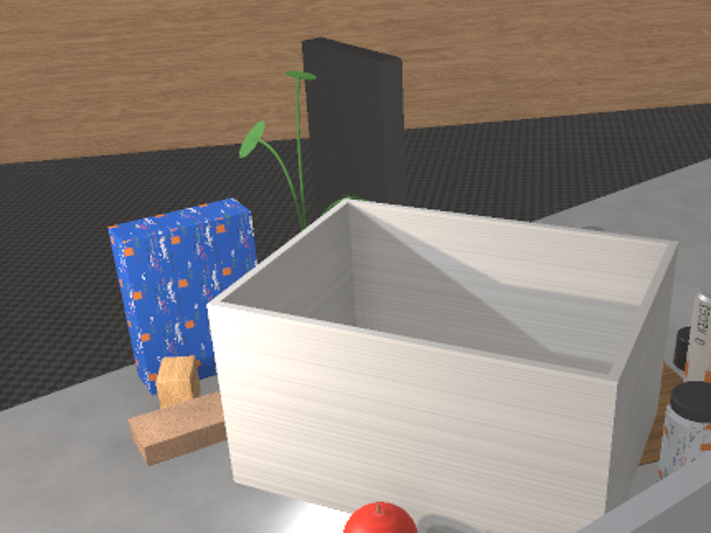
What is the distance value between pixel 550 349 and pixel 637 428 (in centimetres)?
19.3

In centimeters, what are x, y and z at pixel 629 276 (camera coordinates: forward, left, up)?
(100.4, -30.2, -1.1)

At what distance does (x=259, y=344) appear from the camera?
2.924ft

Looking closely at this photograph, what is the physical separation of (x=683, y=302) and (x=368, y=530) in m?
0.702

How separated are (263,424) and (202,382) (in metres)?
0.277

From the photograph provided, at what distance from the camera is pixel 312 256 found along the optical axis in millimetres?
1067

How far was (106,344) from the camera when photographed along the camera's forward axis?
284.4cm

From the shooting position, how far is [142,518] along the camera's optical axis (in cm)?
95.0

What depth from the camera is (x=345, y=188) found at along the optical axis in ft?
9.230

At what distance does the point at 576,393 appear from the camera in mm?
754

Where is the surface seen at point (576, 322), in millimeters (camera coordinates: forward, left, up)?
(1056, -257, -65)

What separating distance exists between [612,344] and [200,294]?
0.505 metres

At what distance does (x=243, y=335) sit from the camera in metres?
0.897

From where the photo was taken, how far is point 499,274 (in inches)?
42.38

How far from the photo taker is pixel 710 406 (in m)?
0.869

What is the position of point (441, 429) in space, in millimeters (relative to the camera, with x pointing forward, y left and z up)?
(834, -79, -150)
